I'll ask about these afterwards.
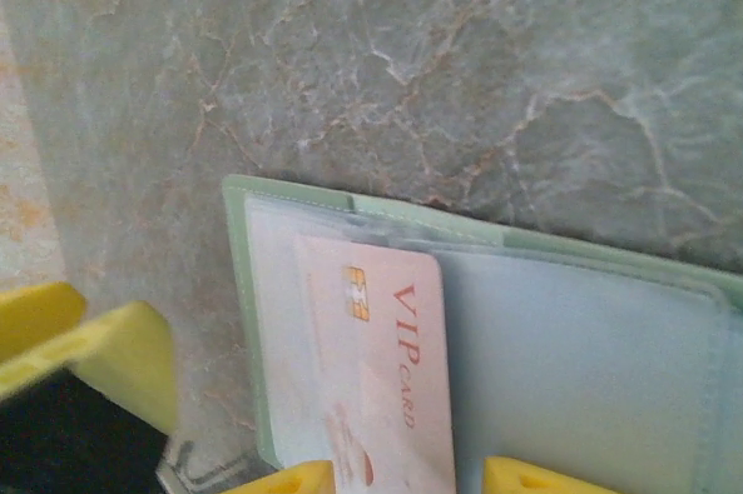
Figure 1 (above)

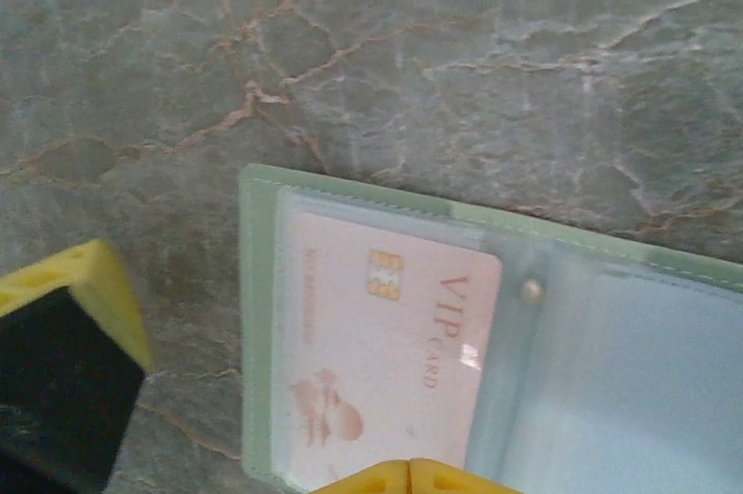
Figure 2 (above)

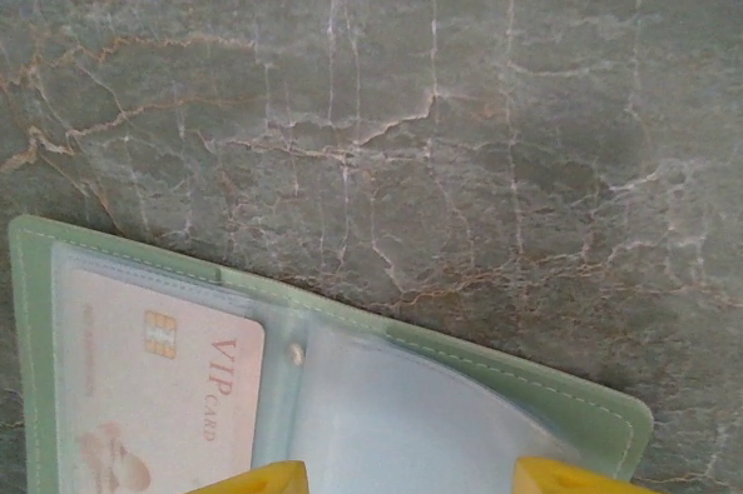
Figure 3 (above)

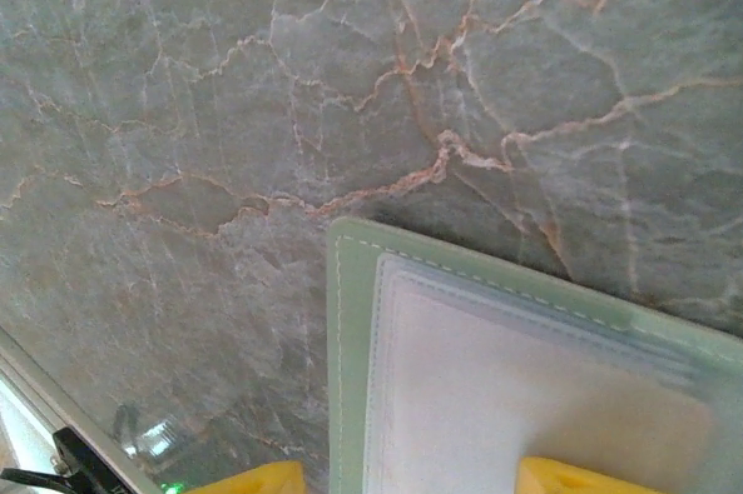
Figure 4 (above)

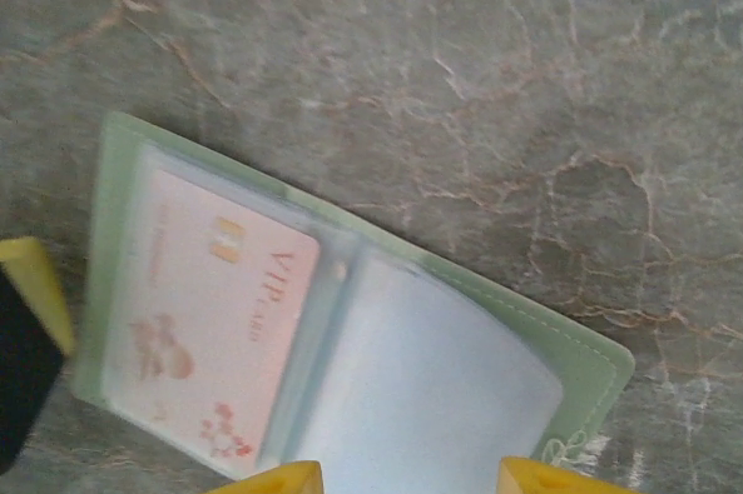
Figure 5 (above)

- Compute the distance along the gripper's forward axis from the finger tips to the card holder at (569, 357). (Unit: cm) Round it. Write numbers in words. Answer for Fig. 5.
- four centimetres
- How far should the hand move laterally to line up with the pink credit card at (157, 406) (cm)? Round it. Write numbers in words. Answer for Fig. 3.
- seven centimetres left
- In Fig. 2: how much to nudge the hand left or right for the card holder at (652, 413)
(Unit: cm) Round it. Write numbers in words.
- five centimetres right
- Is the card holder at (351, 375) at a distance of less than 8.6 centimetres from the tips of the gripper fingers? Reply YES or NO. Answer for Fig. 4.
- YES
